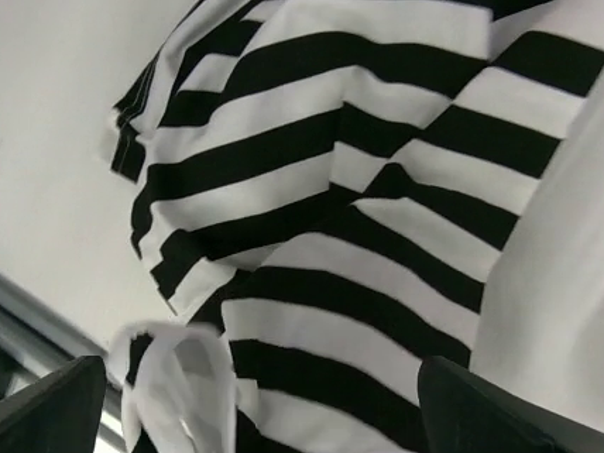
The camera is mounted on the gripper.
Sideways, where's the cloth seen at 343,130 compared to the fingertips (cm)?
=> right by 4.1 cm
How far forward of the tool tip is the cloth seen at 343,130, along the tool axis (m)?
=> around 0.163 m
